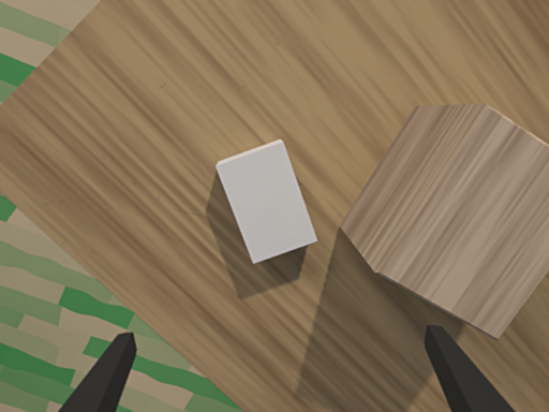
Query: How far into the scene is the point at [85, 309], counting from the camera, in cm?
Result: The point at [85, 309] lies at roughly 23.1 cm from the camera.
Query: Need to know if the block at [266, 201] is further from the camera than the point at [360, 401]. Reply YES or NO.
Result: NO
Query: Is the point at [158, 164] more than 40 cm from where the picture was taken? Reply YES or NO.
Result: NO
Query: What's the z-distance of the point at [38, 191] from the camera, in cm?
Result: The range from the camera to the point at [38, 191] is 21.6 cm.
